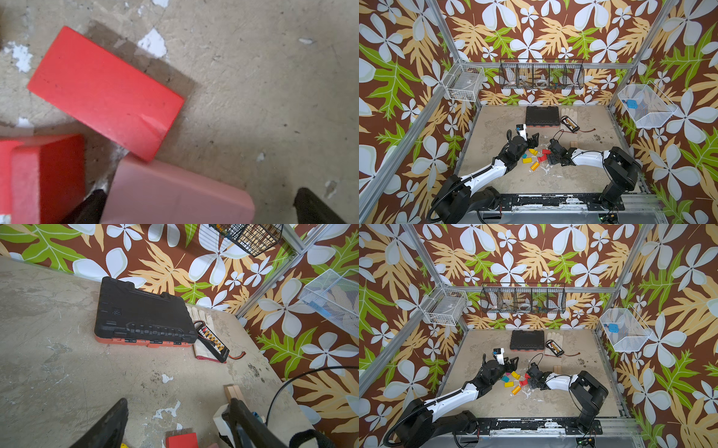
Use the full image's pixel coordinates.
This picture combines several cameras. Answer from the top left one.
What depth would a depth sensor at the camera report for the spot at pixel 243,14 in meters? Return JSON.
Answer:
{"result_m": 0.097}
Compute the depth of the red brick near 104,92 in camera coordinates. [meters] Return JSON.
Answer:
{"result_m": 0.091}
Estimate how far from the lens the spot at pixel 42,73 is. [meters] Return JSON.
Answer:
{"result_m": 0.091}
